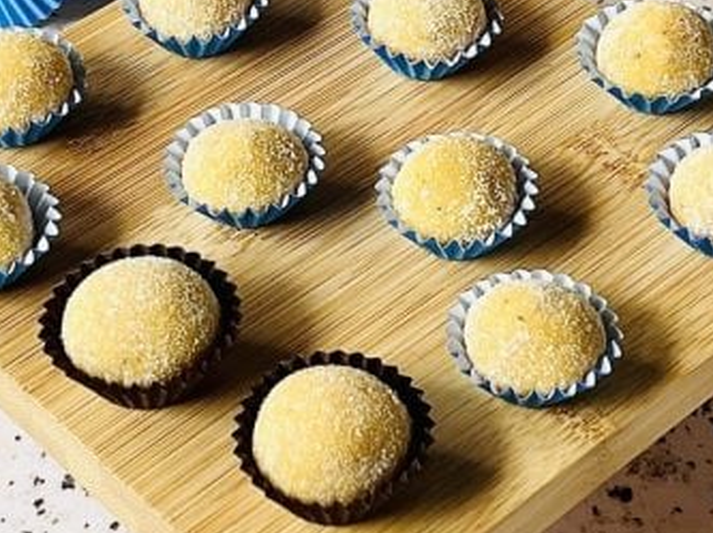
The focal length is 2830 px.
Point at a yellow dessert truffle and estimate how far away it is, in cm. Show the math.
Location: (330, 435)
Endpoints: (253, 444), (410, 424)
Size in pixels = sqrt((410 - 253)^2 + (444 - 424)^2) = 158 px
True size ≈ 2.9 cm
Distance from the camera = focal length * true size / size in pixels = 2830 * 2.9 / 158 = 51.9 cm
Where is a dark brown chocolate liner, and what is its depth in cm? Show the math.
Location: (377, 493)
Endpoints: (232, 446), (431, 427)
Size in pixels = sqrt((431 - 232)^2 + (446 - 427)^2) = 200 px
True size ≈ 3.8 cm
Distance from the camera = focal length * true size / size in pixels = 2830 * 3.8 / 200 = 53.8 cm
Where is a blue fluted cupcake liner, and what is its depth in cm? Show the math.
Location: (534, 394)
Endpoints: (444, 326), (622, 352)
Size in pixels = sqrt((622 - 444)^2 + (352 - 326)^2) = 180 px
True size ≈ 3.5 cm
Distance from the camera = focal length * true size / size in pixels = 2830 * 3.5 / 180 = 55.0 cm
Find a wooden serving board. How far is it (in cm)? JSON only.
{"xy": [360, 292], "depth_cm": 56.4}
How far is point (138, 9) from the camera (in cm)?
61.5
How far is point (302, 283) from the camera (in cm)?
56.6
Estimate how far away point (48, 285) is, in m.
0.566
